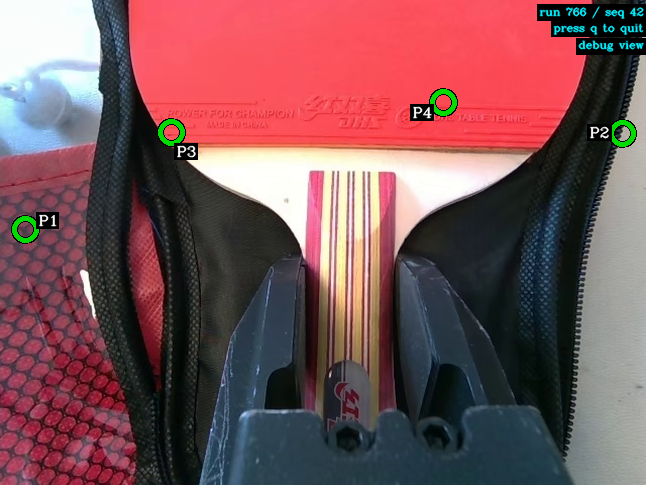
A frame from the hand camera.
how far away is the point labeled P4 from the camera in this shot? Approximately 0.121 m.
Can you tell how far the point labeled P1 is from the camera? It's 0.123 m away.
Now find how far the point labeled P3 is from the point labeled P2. Estimated: 0.147 m.
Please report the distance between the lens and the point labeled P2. It's 0.130 m away.
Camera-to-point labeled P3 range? Roughly 0.124 m from the viewpoint.
